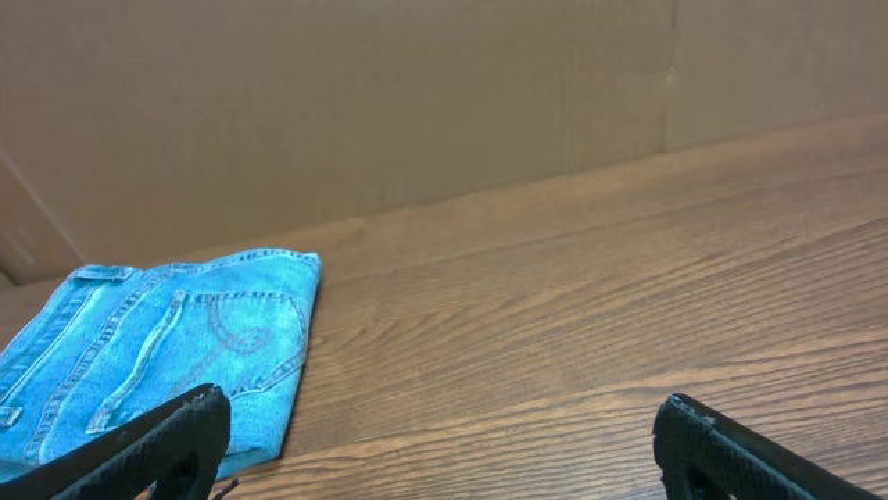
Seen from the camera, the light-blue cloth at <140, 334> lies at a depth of 368mm.
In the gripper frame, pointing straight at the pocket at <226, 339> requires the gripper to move down.
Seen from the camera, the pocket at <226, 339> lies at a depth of 358mm.
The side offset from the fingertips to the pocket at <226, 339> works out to 174mm to the left.
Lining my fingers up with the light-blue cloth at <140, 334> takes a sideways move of 250mm to the left.
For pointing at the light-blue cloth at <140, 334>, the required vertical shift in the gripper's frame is down.
